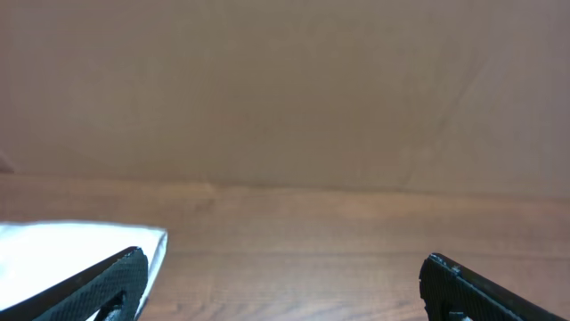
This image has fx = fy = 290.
**Question:** Kindly provide the distance between point <150, 251> and point <127, 116>.
(A) 125 millimeters
(B) 430 millimeters
(C) 231 millimeters
**Answer:** C

**Question:** How far from point <492, 41> is point <22, 130>?
(A) 1561 millimeters
(B) 403 millimeters
(C) 793 millimeters
**Answer:** C

**Question:** distance from camera to point <304, 54>?
(A) 210 millimeters
(B) 433 millimeters
**Answer:** B

**Question:** How far back from the lens is point <150, 251>?
(A) 436 millimeters
(B) 629 millimeters
(C) 906 millimeters
**Answer:** A

